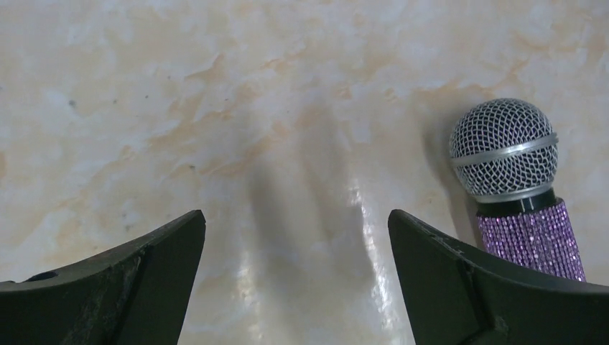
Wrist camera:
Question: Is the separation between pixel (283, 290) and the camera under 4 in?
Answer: no

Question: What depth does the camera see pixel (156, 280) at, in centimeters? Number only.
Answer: 10.0

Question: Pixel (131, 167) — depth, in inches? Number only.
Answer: 7.6

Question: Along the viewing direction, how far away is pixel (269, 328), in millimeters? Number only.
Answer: 188

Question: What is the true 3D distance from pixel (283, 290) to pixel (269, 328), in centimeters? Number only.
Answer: 2.4

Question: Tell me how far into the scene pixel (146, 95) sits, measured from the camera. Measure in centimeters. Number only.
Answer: 19.7

